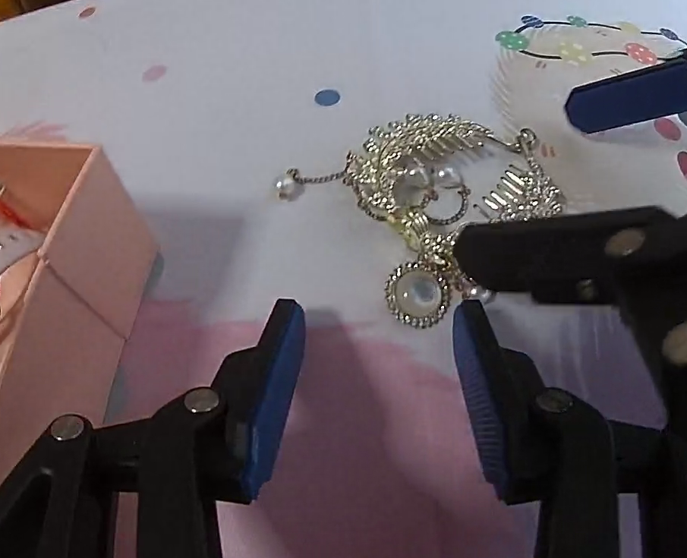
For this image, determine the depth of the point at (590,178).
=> Estimated at 155mm.
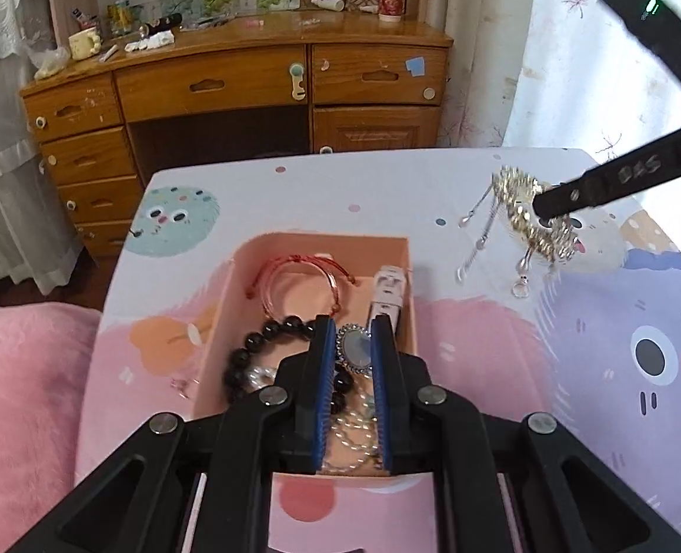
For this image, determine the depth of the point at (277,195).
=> Estimated at 386mm.
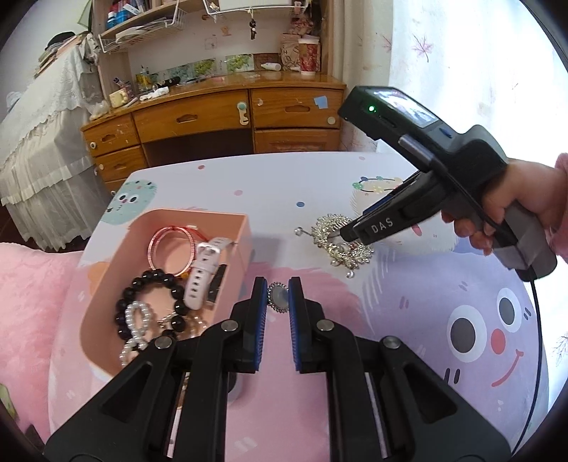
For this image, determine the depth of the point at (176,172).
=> Estimated at 362mm.
